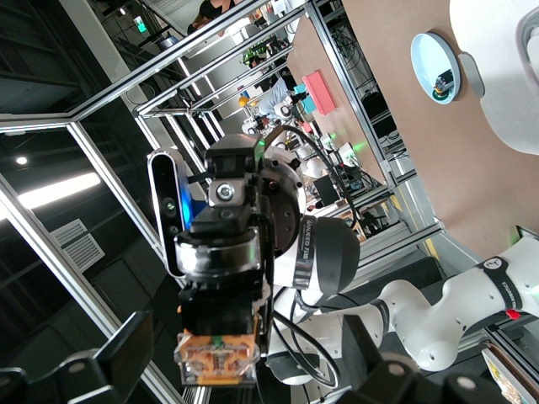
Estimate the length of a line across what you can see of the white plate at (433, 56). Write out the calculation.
Physical span ≈ 17.6 cm
Opposite edges: (419, 34), (452, 99)
Span in pixels = √((452 − 419)² + (99 − 34)²) = 73 px
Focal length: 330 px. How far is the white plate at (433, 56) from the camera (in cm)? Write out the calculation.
Depth = focal length × physical span ÷ span in pixels = 330 × 17.6 ÷ 73 = 79.6 cm
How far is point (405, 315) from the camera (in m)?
0.737
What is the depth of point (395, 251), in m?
1.468
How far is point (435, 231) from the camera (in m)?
1.426
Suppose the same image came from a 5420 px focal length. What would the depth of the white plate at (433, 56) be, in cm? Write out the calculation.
Depth = focal length × physical span ÷ span in pixels = 5420 × 17.6 ÷ 73 = 1306.7 cm
